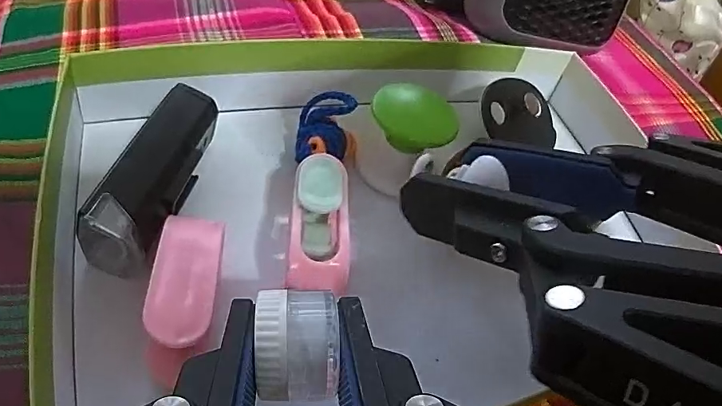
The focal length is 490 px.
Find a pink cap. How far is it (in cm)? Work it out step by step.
Pixel: (176, 306)
Endpoints: (150, 275), (216, 289)
Size in pixels = √((216 - 150)² + (289 - 275)²) = 67 px
Physical size ≈ 1.7 cm
Distance from the camera = focal length × physical size / size in pixels = 490 × 1.7 / 67 = 12.4 cm
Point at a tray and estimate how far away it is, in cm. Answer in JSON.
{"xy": [438, 306], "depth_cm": 15.5}
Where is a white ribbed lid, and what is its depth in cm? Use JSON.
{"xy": [270, 306], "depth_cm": 10.6}
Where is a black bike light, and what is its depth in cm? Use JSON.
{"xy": [150, 180], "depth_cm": 14.0}
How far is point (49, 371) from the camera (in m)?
0.100
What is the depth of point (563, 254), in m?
0.087
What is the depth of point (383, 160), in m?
0.180
